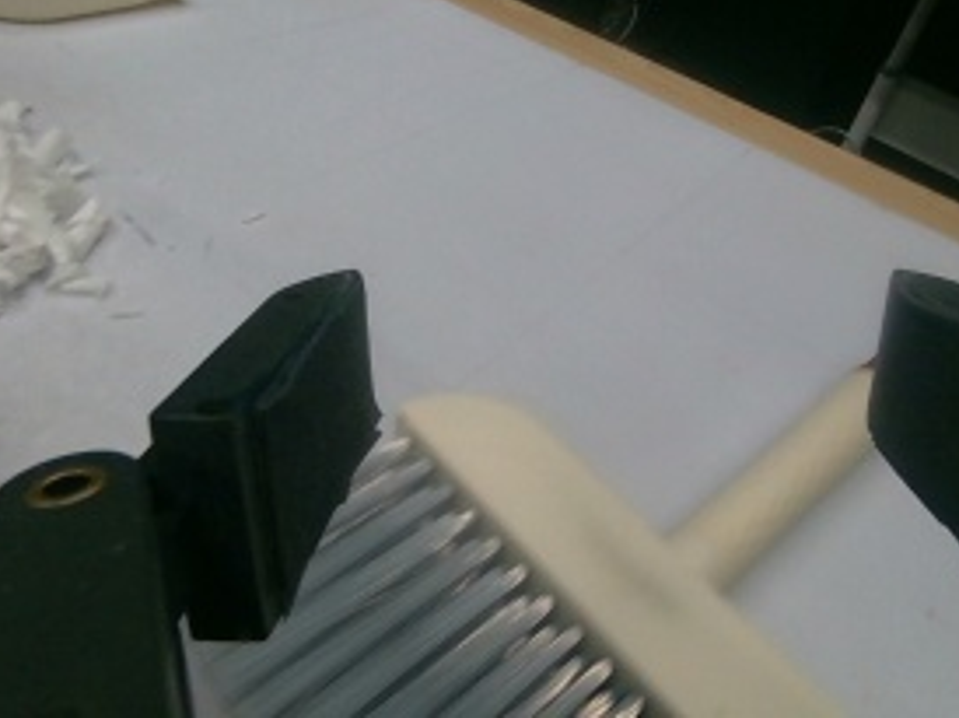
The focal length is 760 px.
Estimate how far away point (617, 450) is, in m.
0.245
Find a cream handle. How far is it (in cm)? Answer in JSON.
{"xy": [750, 513], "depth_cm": 23.8}
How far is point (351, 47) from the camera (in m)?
0.427
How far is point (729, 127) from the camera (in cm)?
49.3
